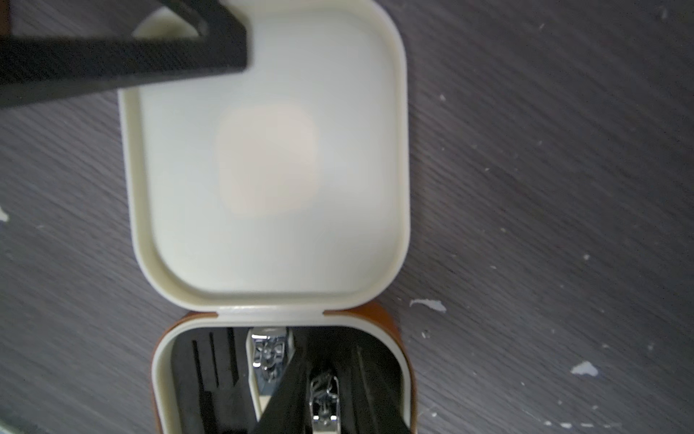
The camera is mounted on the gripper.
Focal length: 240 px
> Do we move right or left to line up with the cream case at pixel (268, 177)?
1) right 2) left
2
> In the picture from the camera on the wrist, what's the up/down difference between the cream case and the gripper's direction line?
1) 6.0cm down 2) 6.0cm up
2
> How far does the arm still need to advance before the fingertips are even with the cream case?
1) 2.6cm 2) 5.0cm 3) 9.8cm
1
